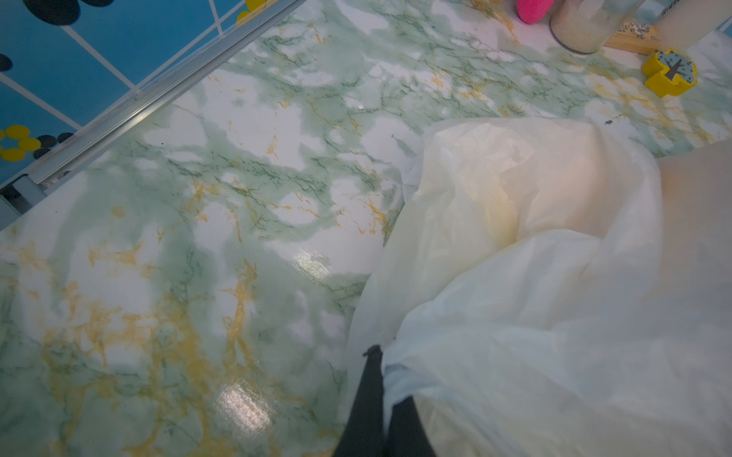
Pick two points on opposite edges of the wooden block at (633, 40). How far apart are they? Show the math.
Actual size ≈ 3.5 cm
Edge pixels: (631, 51), (637, 22)
Apparent size = √((637 − 631)² + (51 − 22)²) = 30 px
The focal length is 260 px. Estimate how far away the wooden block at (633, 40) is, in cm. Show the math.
Distance = focal length × actual size ÷ apparent size = 260 × 3.5 ÷ 30 = 30.3 cm
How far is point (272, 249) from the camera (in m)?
0.182
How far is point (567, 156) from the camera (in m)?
0.151
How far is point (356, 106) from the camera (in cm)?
23.0
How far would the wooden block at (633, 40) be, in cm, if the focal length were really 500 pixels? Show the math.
Distance = focal length × actual size ÷ apparent size = 500 × 3.5 ÷ 30 = 58.3 cm
